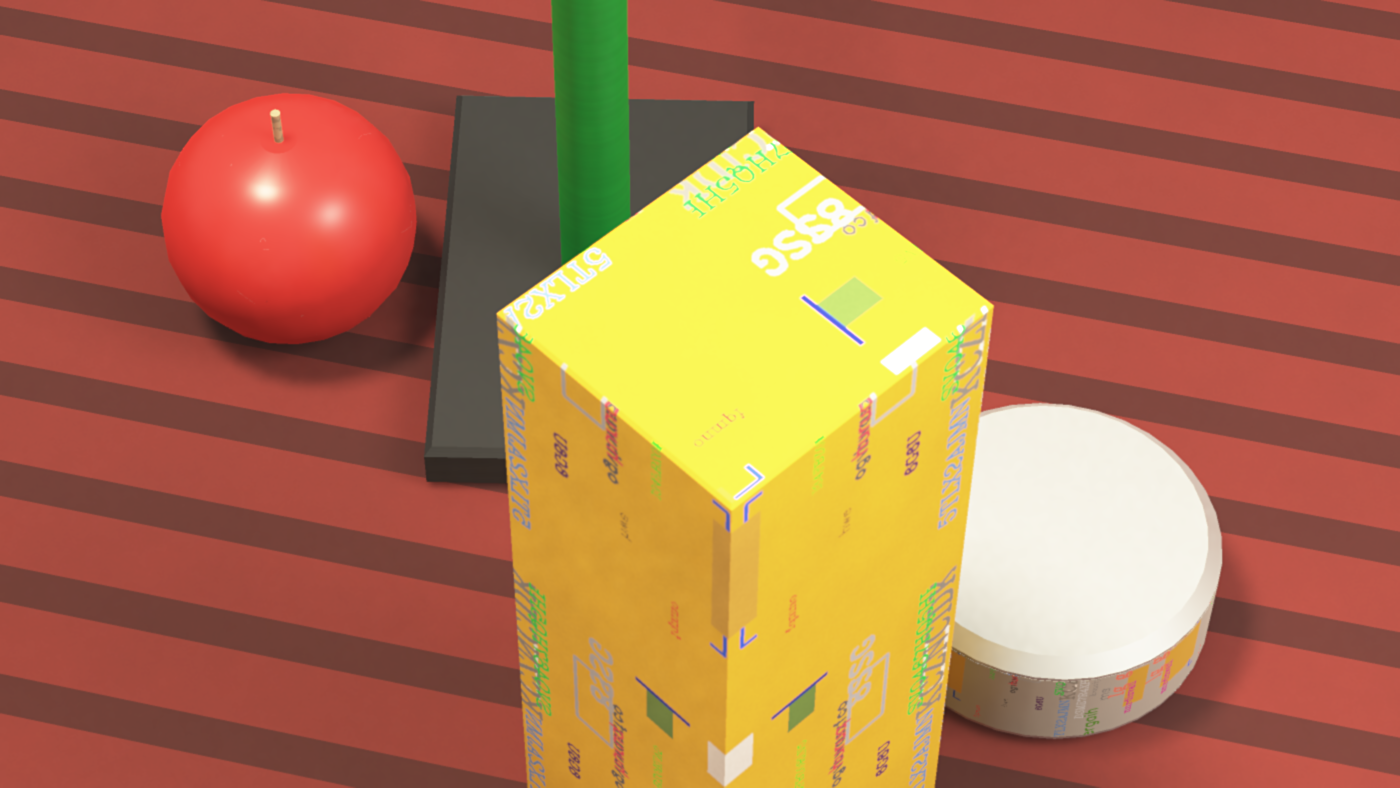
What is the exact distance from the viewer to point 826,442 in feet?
2.060

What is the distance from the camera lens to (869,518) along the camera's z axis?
2.182ft

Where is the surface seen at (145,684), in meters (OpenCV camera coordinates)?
(-0.140, 0.074, 0.822)

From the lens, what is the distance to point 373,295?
0.866 m

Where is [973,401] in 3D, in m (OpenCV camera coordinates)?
(0.056, 0.002, 0.668)

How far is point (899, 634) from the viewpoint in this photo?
2.346 feet

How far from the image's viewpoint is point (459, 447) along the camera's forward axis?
851 mm

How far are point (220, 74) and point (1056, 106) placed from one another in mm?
245

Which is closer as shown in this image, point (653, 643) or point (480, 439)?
point (653, 643)

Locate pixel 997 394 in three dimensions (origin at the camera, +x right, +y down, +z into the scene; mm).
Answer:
(81, 0, 882)

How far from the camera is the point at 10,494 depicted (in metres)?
0.859

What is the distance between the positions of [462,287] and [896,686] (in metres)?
0.210

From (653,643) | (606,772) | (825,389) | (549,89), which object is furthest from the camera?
(549,89)

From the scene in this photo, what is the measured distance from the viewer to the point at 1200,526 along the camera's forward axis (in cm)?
81.2

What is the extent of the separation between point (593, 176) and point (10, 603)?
187 mm

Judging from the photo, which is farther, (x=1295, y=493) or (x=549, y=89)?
(x=549, y=89)

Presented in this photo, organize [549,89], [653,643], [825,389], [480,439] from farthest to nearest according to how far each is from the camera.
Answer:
[549,89]
[480,439]
[653,643]
[825,389]

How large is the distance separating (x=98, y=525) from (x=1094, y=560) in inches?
10.24

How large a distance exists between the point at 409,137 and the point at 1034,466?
8.83 inches

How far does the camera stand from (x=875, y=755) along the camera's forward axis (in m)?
0.749

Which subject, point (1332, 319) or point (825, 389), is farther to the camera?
point (1332, 319)

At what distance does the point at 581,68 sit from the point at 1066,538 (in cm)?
16.9

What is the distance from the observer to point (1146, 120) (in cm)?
94.5
